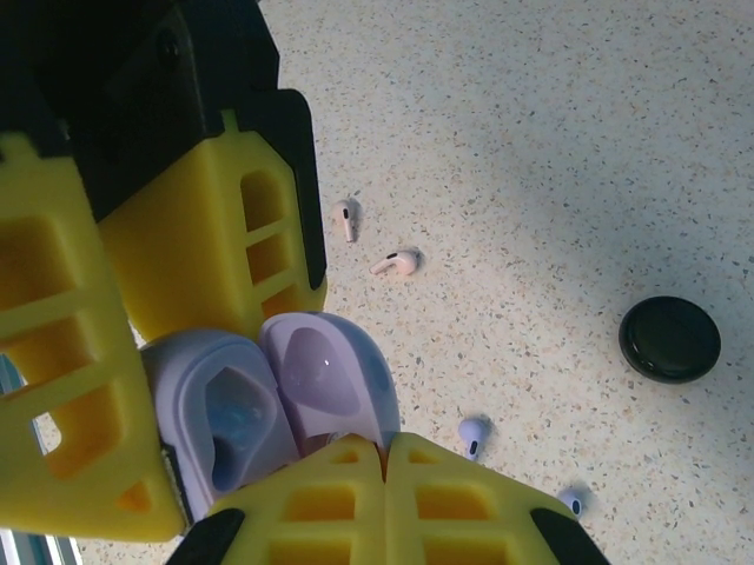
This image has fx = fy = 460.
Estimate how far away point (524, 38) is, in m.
0.365
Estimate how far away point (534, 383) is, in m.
0.275
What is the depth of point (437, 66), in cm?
37.5
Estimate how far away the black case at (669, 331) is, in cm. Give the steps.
True size ≈ 4.8 cm
Edge pixels: (669, 297), (669, 383)
Apparent size = 383 − 297 = 86 px
Distance = focal length × true size / apparent size = 460 × 4.8 / 86 = 25.7 cm
